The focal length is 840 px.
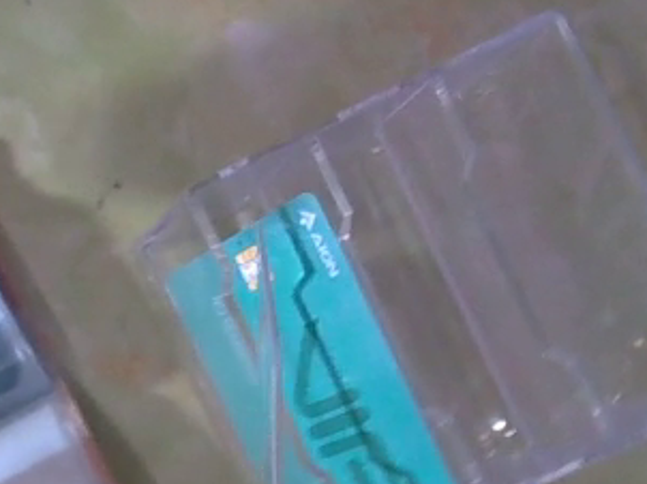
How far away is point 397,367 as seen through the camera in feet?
0.698

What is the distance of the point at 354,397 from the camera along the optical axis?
215mm

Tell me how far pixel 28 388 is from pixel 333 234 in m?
0.094

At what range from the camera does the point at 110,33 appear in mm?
258

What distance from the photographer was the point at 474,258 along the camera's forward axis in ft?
0.867

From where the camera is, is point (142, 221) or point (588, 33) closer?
point (142, 221)

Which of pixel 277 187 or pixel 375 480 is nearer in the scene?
pixel 375 480

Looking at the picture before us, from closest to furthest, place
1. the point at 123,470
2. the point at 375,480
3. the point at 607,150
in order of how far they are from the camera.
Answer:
the point at 375,480 → the point at 123,470 → the point at 607,150

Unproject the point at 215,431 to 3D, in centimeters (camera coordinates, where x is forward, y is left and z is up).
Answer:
(24.1, 3.2, -5.6)

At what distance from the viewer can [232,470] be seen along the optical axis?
24.0 centimetres

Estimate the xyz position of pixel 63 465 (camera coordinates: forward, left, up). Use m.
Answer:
(0.220, 0.071, -0.061)

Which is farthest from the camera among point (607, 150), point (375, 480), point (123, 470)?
point (607, 150)

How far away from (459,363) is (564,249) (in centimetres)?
5.0

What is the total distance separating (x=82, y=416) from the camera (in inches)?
9.01

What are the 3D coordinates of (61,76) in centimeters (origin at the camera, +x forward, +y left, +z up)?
(25.3, 8.0, 5.0)

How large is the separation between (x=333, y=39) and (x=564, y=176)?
0.086 metres

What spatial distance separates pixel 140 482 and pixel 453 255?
11.7 cm

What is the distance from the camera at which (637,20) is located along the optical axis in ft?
0.948

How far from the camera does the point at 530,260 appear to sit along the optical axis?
267 millimetres

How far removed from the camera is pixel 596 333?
10.50 inches

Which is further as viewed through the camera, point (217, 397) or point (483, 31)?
point (483, 31)

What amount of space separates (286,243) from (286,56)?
7.7 cm

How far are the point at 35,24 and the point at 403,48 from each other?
0.115 meters
